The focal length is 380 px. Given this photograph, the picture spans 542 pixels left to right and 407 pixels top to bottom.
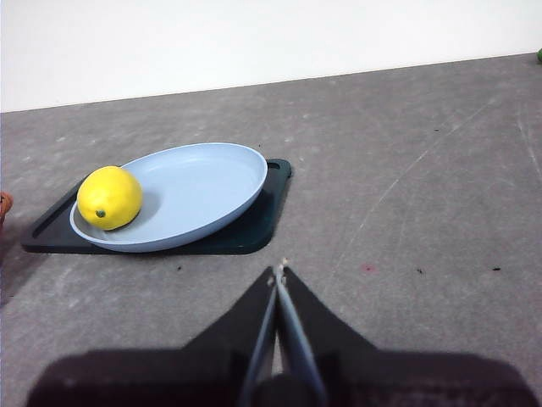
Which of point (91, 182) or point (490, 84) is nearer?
point (91, 182)

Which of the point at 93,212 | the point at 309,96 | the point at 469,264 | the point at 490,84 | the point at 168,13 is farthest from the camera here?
the point at 168,13

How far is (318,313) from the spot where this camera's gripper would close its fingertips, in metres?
0.030

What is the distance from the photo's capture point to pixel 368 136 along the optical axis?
0.487 meters

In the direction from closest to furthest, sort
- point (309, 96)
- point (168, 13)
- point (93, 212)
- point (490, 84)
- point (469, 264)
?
point (469, 264) → point (93, 212) → point (490, 84) → point (309, 96) → point (168, 13)

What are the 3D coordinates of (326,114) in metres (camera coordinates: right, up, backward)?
(0.073, 0.133, -0.576)

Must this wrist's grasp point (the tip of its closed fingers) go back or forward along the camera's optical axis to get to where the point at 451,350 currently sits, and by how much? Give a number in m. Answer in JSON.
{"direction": "forward", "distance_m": 0.104}

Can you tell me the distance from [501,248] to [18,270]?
1.390 feet

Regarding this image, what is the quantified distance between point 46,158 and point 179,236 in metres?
0.412

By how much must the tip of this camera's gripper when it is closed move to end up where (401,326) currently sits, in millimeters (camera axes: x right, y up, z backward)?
(79, -51, -124)

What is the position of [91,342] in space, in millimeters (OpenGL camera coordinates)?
(-134, -101, -278)

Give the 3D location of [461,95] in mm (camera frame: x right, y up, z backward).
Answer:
(263, 153, -550)

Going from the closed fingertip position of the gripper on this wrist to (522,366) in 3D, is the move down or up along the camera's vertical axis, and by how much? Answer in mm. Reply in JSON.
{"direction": "down", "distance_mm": 62}

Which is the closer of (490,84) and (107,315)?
(107,315)

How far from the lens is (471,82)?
0.587 m

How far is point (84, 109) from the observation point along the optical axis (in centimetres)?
80.8

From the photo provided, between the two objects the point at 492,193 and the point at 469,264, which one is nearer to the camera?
the point at 469,264

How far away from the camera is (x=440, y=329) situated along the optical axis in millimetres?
241

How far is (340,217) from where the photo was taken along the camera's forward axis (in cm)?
35.4

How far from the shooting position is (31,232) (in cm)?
40.2

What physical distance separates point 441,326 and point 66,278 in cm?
31.0

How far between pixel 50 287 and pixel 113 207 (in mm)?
87

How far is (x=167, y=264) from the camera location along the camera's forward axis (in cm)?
33.8

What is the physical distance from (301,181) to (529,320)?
9.60 inches

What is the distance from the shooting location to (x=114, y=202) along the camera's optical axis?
1.149 ft

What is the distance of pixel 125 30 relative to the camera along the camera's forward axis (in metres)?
0.747

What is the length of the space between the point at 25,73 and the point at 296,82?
591 mm
